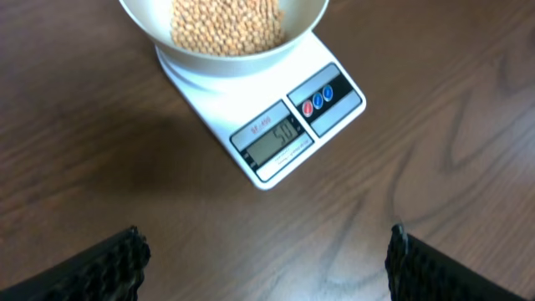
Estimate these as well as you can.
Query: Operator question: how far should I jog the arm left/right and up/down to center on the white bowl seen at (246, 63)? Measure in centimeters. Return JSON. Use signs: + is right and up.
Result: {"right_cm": -1.6, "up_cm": 4.3}
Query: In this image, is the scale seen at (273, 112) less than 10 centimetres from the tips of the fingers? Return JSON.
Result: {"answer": false}
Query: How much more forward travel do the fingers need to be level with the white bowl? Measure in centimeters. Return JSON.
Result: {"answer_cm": 13.2}
